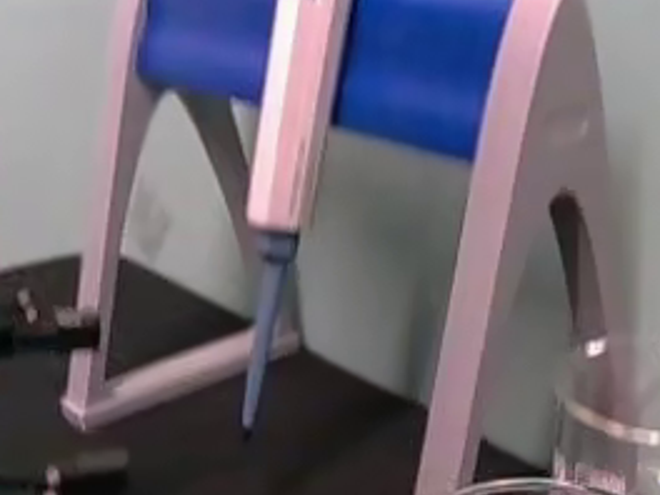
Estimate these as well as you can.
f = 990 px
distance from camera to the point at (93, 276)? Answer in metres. 0.597 metres
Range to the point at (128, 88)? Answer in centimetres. 57.1 centimetres
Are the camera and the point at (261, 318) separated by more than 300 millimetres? yep
